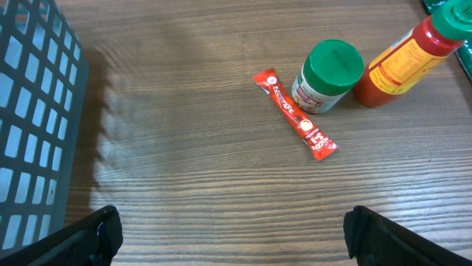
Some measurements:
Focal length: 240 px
The bottle at (411,58) relative to the end effector axis, up/down, as seen from the wrist camera? No need to be exact.
32mm up.
Could you tell me how far to the left or right the bottle at (411,58) is from the fingers? No need to be exact.
193mm right.
In the end effector frame, what up/down move lines me up with the basket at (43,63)? No need to be exact.
30mm up.
How far across, left or right, is the basket from the jaws? No need to be exact.
197mm left.
how far in front of the tool tip is the red packet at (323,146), along the approach
No need to be exact.
~213mm.
In the left-right direction, how far is the red packet from the fingers? No need to be exact.
118mm right.
